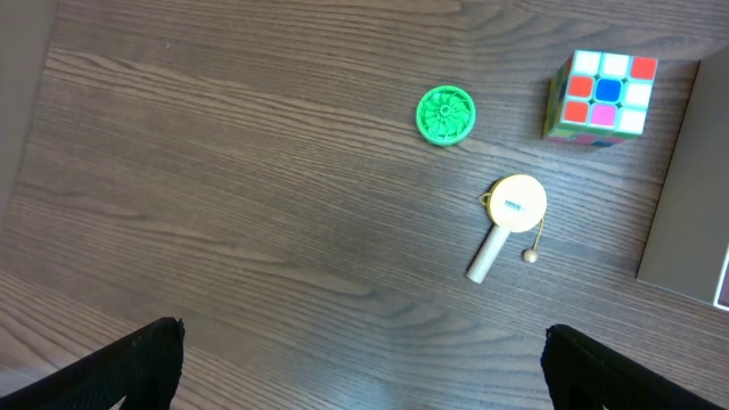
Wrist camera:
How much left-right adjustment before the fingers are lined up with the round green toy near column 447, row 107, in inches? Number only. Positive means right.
2.8
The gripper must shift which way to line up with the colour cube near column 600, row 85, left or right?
right
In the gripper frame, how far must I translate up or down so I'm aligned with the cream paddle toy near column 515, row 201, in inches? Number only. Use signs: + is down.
2.5
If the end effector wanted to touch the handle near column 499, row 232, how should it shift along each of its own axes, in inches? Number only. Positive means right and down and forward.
4.5, 3.5, 8.1
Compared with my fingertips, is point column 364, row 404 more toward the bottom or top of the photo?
bottom
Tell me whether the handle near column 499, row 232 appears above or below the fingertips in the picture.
above
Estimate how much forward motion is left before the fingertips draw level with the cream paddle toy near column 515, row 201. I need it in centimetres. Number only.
21.5
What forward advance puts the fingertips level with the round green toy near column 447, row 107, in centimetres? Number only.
25.4
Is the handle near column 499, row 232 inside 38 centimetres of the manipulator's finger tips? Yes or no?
yes
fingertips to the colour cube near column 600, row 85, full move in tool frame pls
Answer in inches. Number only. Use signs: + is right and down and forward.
6.8, -1.3, 8.2
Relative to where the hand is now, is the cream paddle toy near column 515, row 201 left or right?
right
